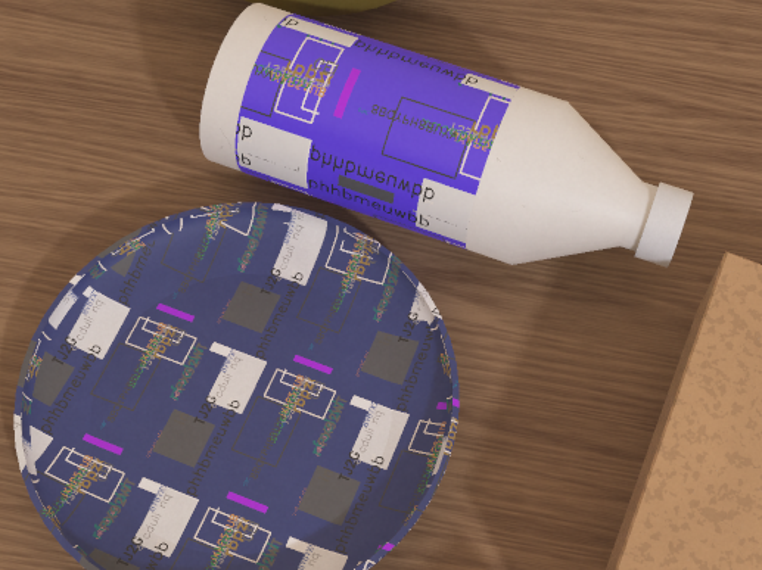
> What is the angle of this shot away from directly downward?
Around 28°.
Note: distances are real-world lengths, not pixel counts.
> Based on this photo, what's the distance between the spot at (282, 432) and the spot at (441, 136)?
Around 12.4 centimetres.
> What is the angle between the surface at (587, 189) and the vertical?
Around 53°.
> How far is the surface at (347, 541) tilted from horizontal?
Around 19°.
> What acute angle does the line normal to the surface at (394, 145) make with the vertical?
Around 38°.
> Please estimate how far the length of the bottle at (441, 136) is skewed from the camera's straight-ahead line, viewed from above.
Around 69°.
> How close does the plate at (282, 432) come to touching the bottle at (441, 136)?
Around 0.5 centimetres.
